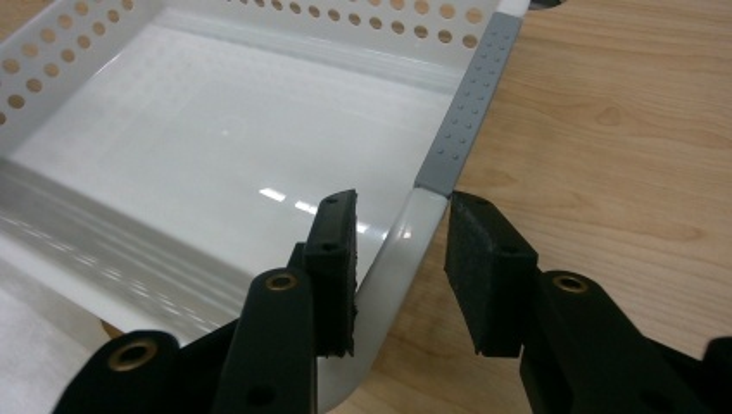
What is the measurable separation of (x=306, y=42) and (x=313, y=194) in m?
0.123

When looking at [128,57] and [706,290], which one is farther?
[128,57]

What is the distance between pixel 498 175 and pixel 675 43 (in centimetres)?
14.7

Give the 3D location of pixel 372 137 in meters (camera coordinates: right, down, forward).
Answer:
(0.004, -0.041, 0.219)

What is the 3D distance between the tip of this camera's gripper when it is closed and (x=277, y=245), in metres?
0.099

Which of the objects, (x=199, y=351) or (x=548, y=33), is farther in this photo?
(x=548, y=33)

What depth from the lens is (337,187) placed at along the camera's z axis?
0.677 feet

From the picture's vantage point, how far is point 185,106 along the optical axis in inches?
9.81

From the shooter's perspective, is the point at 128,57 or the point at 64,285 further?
the point at 128,57

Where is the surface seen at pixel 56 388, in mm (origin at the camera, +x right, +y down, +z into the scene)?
(-137, 81, 165)

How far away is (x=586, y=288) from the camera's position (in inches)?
2.67

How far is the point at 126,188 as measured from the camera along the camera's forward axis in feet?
0.731

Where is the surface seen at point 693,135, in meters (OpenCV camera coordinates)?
(0.171, -0.037, 0.195)

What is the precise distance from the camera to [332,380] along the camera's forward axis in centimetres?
9.1

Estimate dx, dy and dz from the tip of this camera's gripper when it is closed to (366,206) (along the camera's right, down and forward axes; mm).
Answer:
(-8, -7, 86)

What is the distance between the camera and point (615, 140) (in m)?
0.199

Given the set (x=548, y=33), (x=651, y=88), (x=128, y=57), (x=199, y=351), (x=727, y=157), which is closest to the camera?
(x=199, y=351)

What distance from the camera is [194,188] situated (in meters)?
0.217

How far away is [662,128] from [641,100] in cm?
2.1

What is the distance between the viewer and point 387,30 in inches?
9.19

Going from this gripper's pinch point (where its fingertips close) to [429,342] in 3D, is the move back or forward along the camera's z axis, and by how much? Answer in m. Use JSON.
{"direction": "forward", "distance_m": 0.049}

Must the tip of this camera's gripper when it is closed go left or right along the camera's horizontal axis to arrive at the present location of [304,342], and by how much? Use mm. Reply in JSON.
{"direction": "left", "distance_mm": 18}

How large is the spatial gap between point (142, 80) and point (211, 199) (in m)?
0.124

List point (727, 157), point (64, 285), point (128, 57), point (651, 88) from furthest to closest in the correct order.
1. point (128, 57)
2. point (651, 88)
3. point (727, 157)
4. point (64, 285)

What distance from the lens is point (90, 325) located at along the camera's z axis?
0.178 metres

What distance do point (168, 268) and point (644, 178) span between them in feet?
0.809

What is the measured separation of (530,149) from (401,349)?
0.125 metres
